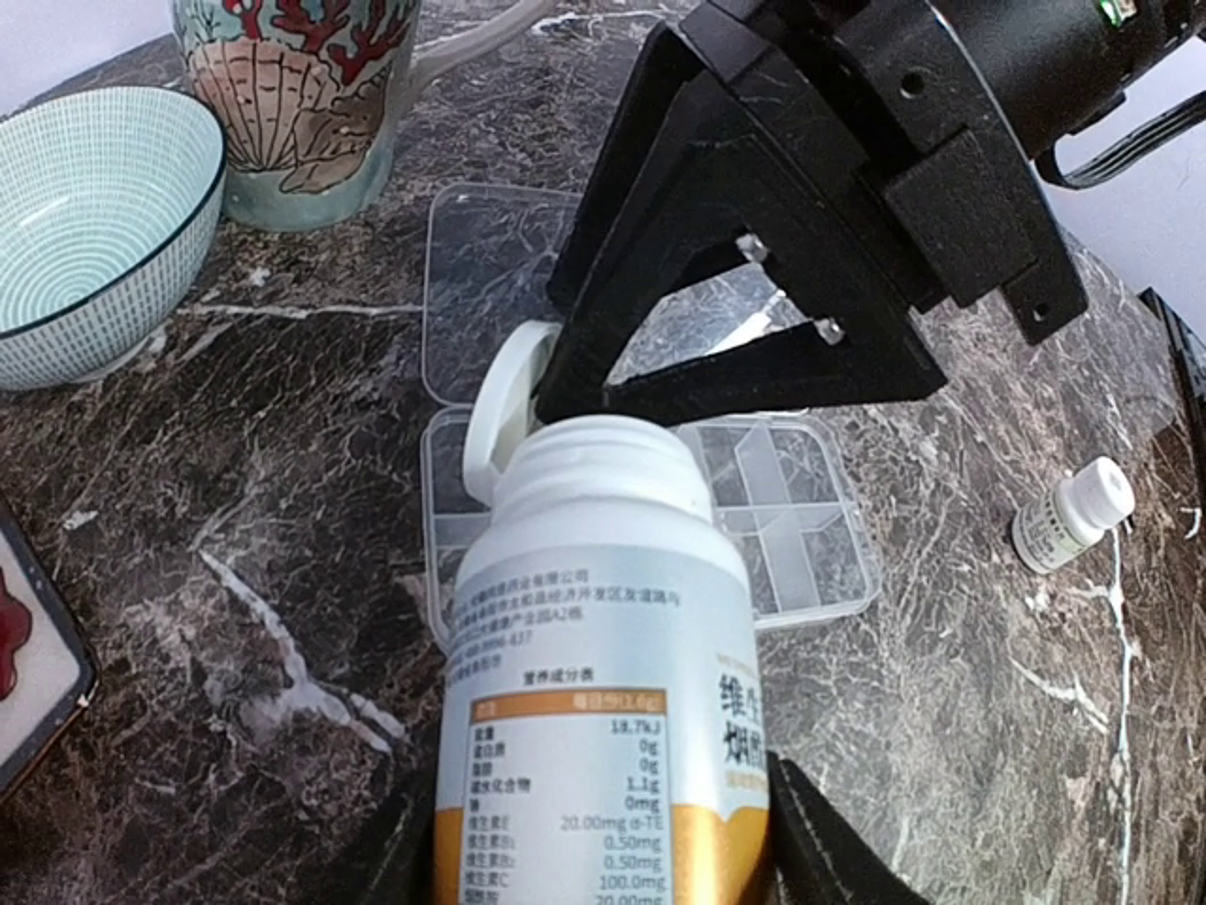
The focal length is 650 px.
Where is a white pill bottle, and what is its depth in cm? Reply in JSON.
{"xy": [605, 749], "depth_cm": 6.9}
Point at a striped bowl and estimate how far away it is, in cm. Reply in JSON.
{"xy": [110, 170], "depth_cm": 15.9}
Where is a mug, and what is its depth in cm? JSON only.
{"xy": [308, 83], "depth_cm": 15.7}
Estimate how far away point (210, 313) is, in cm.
18.3
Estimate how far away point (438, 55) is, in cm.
19.7
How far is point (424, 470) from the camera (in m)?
0.174
